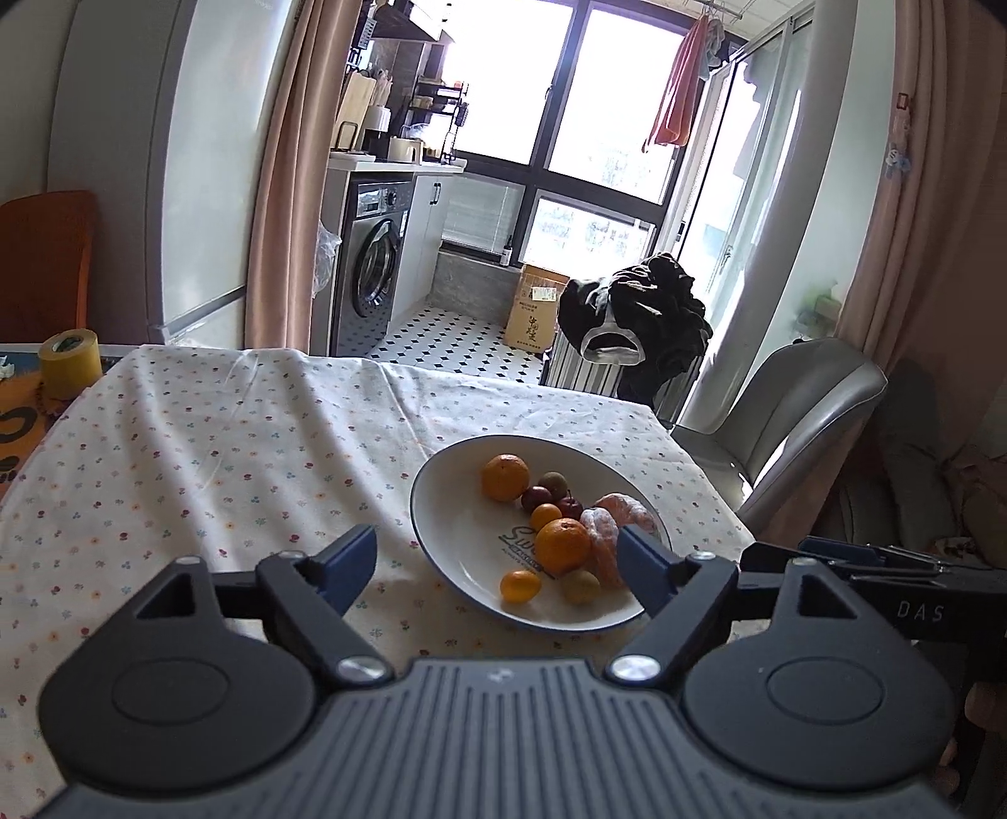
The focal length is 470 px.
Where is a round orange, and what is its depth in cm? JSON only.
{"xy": [561, 541], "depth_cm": 33.3}
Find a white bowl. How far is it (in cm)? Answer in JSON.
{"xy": [477, 538], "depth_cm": 35.5}
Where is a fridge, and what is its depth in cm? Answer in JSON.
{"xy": [165, 92], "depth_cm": 55.6}
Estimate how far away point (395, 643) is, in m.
0.266
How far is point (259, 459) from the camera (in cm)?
36.8
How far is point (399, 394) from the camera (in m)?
0.517
